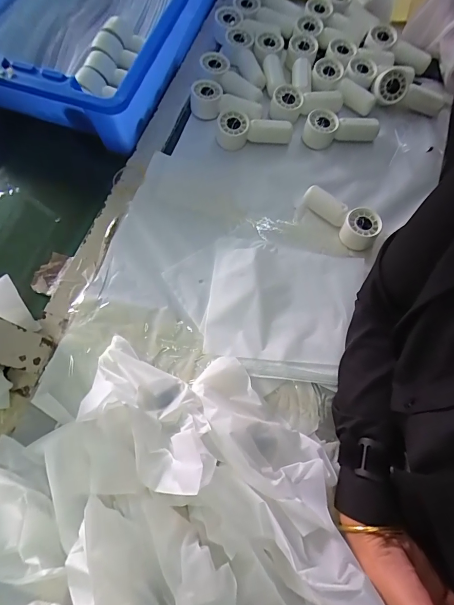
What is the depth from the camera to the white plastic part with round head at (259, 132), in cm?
50.5
